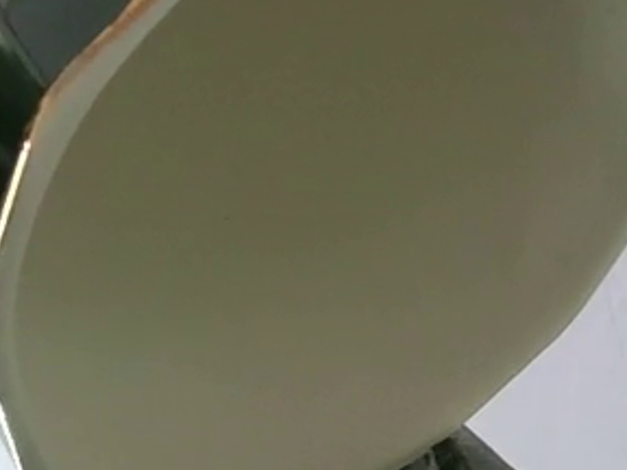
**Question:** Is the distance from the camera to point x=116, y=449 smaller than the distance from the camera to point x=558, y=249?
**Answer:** yep

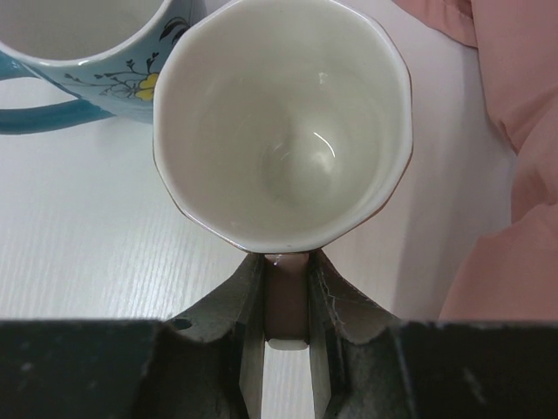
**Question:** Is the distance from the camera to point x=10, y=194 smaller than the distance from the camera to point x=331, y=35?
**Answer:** nope

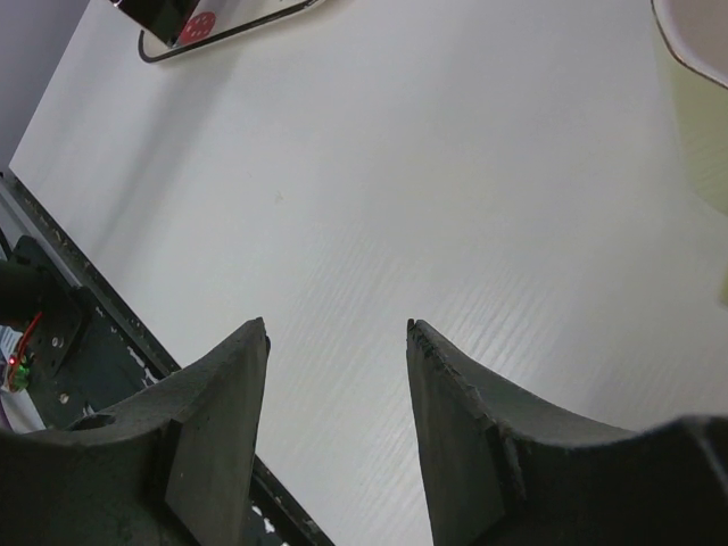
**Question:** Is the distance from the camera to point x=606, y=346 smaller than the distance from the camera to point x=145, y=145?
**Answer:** yep

